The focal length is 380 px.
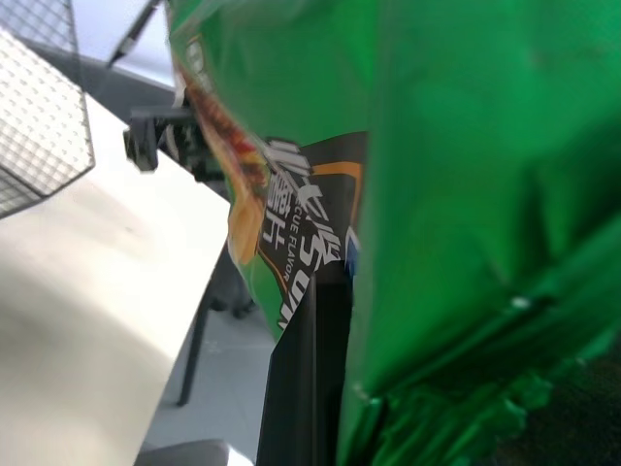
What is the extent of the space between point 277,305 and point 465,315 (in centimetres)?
8.3

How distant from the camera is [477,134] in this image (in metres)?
0.06

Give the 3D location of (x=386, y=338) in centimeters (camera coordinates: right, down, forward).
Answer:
(1.4, 1.8, 6.9)

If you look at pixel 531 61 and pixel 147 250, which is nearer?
pixel 531 61

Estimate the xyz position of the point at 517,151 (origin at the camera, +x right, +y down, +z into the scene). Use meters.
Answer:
(0.033, -0.014, 0.061)

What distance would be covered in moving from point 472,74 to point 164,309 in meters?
0.41

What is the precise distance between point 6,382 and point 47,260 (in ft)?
0.43

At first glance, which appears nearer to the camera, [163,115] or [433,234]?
[433,234]

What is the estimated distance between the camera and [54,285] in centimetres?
34.4

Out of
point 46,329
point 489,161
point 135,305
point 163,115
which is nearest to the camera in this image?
point 489,161

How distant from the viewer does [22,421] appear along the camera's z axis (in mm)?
251

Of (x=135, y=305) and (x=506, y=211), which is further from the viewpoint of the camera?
(x=135, y=305)

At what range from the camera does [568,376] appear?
0.206 ft

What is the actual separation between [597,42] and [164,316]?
418mm

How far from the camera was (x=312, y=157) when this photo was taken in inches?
4.08

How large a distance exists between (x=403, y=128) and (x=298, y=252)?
65 mm

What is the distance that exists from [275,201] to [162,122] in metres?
0.13

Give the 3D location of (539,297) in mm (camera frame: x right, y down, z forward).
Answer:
(38, 10, 63)

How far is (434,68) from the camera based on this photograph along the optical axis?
6.6 centimetres

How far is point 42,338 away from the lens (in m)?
0.30

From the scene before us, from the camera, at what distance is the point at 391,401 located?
67 millimetres

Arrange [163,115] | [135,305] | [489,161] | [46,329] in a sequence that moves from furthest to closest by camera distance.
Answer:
[135,305] → [46,329] → [163,115] → [489,161]

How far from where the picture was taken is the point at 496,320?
0.211ft
